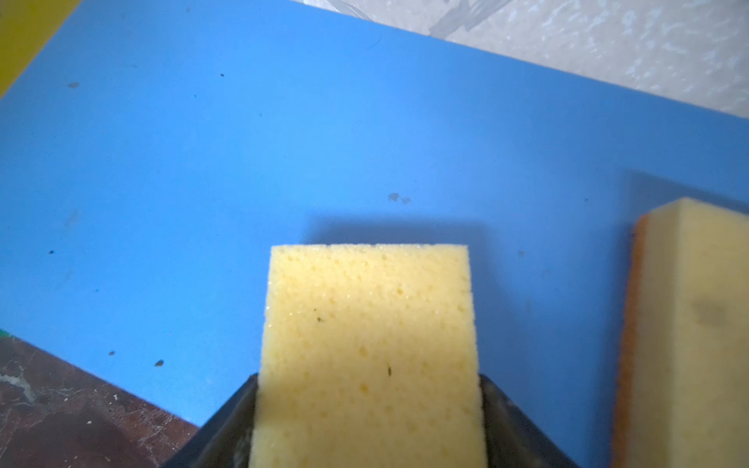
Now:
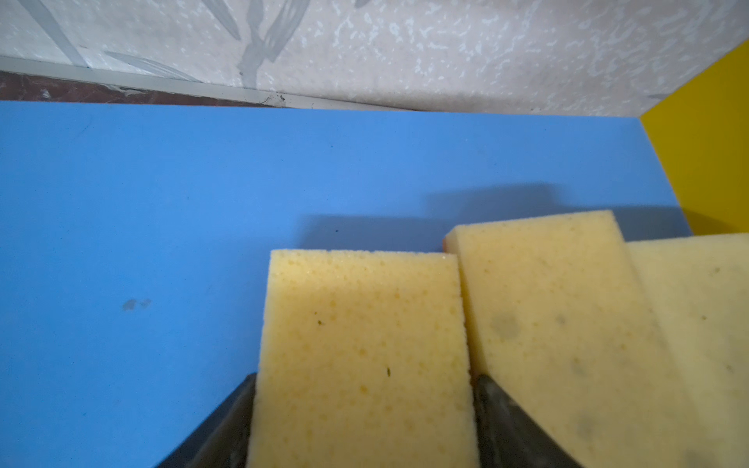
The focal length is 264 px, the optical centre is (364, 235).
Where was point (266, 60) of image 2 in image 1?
[461, 27]
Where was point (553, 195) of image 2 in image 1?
out of view
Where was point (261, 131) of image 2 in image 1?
[525, 84]
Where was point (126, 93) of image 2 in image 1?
hidden
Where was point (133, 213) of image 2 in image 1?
[406, 124]
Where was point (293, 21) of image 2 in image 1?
out of view
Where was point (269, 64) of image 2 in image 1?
[462, 32]
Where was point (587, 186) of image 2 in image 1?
out of view
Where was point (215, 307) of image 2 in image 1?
[463, 225]
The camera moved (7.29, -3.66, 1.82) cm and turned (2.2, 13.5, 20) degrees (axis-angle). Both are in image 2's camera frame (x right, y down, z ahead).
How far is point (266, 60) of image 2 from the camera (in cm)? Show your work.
In image 1: (461, 27)
Lens distortion: small, but non-square pixels can throw off triangulation
Estimated depth ≈ 31.0 cm
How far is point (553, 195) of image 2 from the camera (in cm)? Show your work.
In image 1: out of view, so can't triangulate
Estimated depth ≈ 14.0 cm
